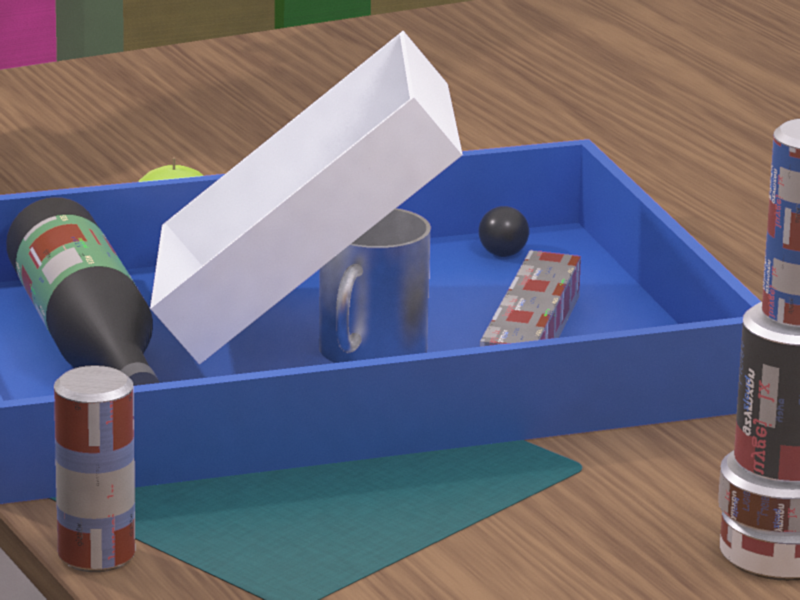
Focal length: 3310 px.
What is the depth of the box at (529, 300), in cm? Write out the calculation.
Actual size: about 5.5 cm
Edges: (508, 289), (566, 321)
Size in the image = sqrt((566 - 508)^2 + (321 - 289)^2) = 66 px
Depth = focal length * actual size / size in the image = 3310 * 5.5 / 66 = 275.8 cm
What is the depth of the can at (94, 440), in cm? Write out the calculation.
Actual size: about 14.0 cm
Edges: (93, 366), (96, 571)
Size in the image = sqrt((96 - 93)^2 + (571 - 366)^2) = 205 px
Depth = focal length * actual size / size in the image = 3310 * 14.0 / 205 = 226.0 cm
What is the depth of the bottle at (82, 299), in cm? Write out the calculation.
Actual size: about 7.4 cm
Edges: (44, 321), (128, 274)
Size in the image = sqrt((128 - 44)^2 + (321 - 274)^2) = 96 px
Depth = focal length * actual size / size in the image = 3310 * 7.4 / 96 = 255.1 cm
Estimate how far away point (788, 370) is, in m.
2.208
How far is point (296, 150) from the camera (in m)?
2.665
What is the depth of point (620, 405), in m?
2.476
